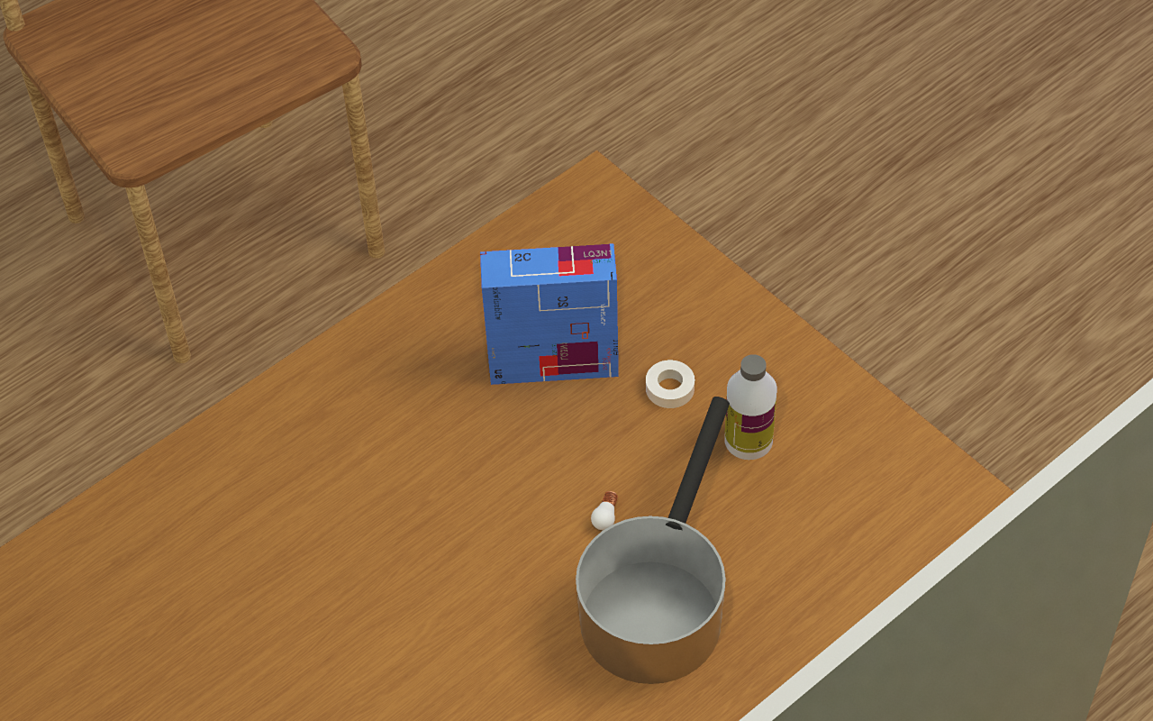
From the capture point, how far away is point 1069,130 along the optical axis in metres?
3.86

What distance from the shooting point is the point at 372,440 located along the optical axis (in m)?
2.71

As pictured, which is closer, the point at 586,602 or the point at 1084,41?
the point at 586,602

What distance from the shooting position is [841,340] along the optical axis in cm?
358.5

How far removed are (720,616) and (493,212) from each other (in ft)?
4.73

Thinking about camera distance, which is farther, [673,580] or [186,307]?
[186,307]

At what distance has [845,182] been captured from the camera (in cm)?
379.5

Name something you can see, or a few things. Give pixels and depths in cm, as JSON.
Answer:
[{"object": "bottle", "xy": [750, 410], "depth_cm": 259.8}]

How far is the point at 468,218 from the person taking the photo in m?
3.77

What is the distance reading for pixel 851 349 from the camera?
3.57 metres

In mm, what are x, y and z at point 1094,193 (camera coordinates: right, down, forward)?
(898, -289, 3765)

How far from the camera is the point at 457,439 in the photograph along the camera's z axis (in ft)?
8.89

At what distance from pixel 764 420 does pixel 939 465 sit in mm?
231

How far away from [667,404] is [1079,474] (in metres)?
0.68

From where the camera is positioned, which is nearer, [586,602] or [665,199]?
[586,602]

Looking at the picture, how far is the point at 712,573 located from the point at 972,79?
1695mm

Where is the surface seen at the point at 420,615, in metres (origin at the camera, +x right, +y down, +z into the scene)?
(-0.184, 0.299, 2.558)

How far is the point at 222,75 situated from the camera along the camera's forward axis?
3348mm
